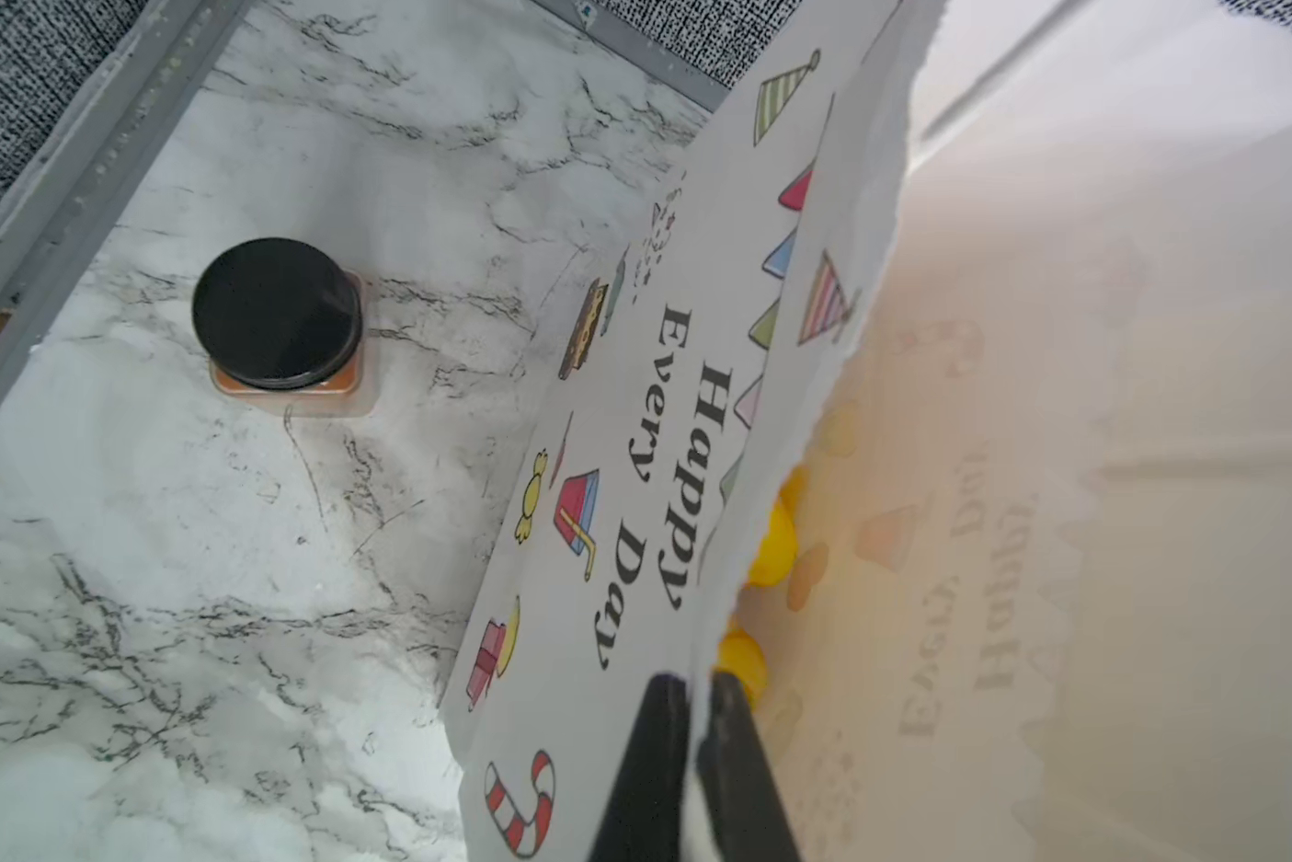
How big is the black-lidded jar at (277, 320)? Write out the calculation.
Actual span ≈ 4.4 cm
Edge pixels: (277, 237), (277, 391)
Span in pixels = 391 − 237 = 154 px
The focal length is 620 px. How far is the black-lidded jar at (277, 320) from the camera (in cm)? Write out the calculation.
Depth = focal length × actual span / span in pixels = 620 × 4.4 / 154 = 17.7 cm
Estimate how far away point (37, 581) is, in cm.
23.0
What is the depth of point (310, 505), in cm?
26.8
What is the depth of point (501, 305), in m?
0.31
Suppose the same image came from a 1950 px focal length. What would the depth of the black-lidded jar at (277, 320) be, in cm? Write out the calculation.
Depth = focal length × actual span / span in pixels = 1950 × 4.4 / 154 = 55.7 cm
